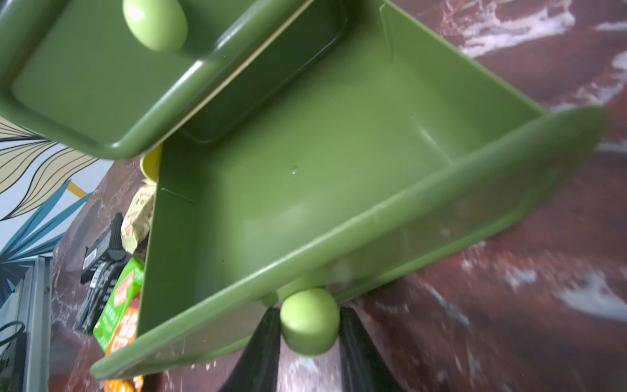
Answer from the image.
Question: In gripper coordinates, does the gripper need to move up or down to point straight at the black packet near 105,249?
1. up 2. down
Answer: 2

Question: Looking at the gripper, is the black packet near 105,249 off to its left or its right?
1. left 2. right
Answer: 1

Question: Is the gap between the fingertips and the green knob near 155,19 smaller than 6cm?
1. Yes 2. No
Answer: 2

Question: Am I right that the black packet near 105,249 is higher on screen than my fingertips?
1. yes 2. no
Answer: 1

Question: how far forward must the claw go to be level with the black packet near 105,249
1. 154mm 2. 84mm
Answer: 1

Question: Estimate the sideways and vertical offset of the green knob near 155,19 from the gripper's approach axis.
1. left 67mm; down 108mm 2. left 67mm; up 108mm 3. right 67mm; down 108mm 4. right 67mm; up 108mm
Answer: 2

